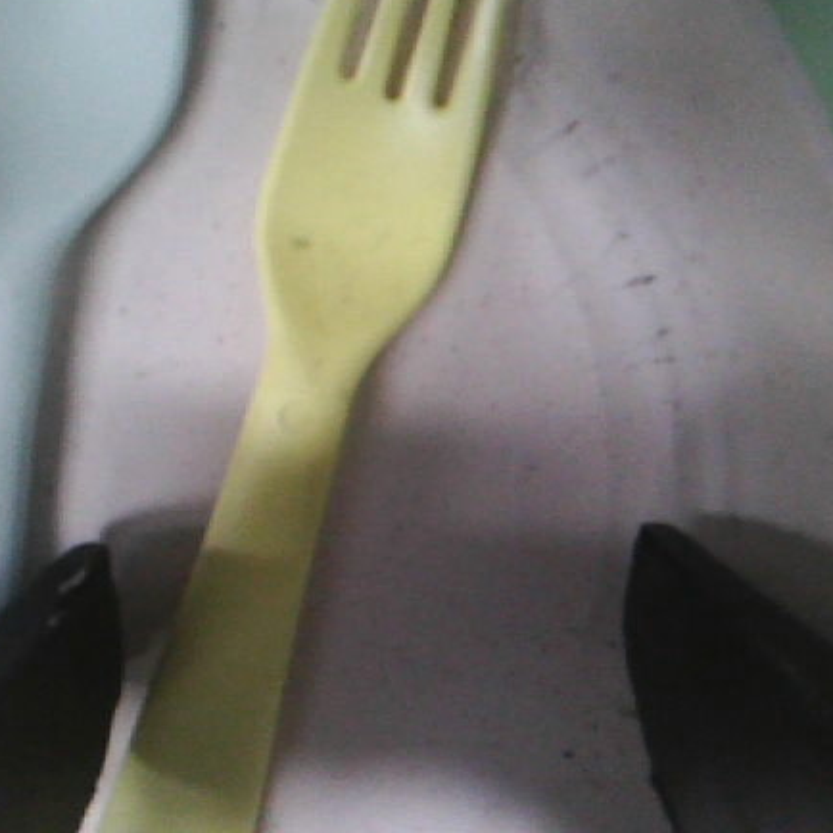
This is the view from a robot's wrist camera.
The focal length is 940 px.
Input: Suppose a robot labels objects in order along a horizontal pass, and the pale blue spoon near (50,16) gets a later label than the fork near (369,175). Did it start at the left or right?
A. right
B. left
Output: A
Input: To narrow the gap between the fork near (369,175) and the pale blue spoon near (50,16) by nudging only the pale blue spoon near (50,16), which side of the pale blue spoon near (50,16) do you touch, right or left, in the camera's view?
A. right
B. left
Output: B
